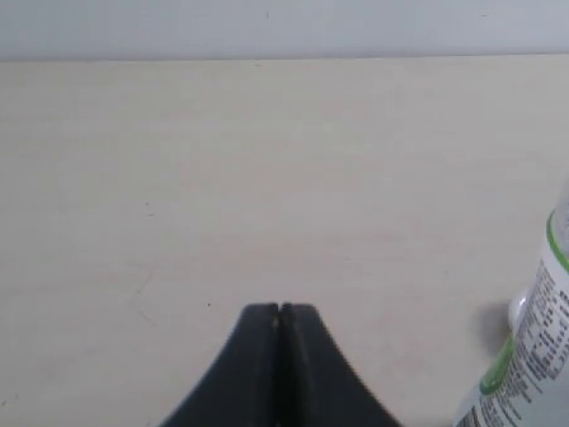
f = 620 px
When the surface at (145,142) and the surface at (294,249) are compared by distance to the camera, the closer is the surface at (294,249).
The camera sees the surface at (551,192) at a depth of 0.50 metres.
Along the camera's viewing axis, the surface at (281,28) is 0.61 metres out.
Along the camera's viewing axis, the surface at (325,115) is 0.55 metres out.
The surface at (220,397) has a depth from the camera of 0.08 metres.
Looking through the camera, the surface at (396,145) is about 0.52 metres away.
